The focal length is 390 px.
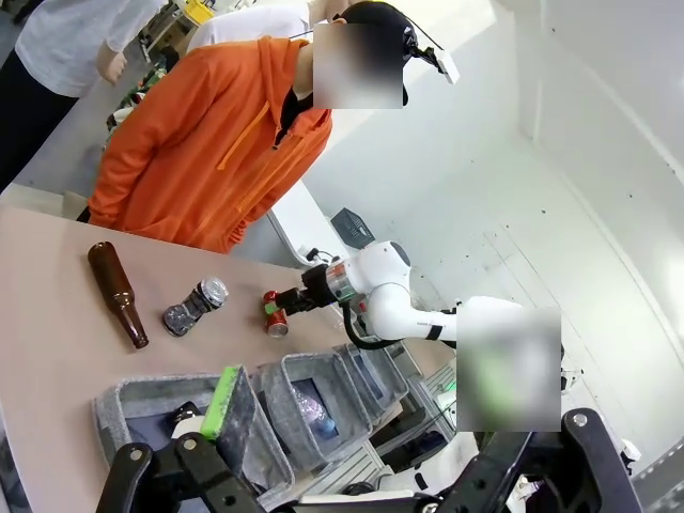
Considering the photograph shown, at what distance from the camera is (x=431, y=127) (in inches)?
106.73

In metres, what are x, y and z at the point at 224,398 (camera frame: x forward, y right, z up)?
(0.114, -0.038, -0.043)

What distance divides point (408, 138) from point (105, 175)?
2.344 m

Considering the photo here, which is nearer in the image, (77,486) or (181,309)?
(77,486)

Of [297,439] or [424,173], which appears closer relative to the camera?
[297,439]

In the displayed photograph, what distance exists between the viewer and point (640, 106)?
1439 mm

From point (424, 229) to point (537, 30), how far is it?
2180 mm

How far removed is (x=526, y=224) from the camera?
10.752 ft

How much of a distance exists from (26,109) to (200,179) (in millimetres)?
535

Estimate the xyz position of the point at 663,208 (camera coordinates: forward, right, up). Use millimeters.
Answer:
(1829, 2017, 343)

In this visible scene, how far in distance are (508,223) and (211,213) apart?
3.076 meters

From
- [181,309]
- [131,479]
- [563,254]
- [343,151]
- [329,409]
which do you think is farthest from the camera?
[563,254]

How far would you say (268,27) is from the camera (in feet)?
3.356

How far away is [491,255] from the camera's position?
338.9 cm

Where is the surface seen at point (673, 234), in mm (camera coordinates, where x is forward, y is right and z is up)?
(1867, 2165, 188)

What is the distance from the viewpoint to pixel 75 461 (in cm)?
35.8

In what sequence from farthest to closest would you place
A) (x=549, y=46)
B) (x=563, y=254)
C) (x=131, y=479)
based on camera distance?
(x=563, y=254), (x=549, y=46), (x=131, y=479)

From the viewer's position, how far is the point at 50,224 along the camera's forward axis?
54.0cm

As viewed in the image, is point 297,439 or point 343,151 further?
point 343,151

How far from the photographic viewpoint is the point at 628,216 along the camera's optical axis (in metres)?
2.374

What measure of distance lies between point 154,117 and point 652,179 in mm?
2504

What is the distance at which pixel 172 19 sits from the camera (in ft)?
11.336

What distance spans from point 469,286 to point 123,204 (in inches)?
124.28
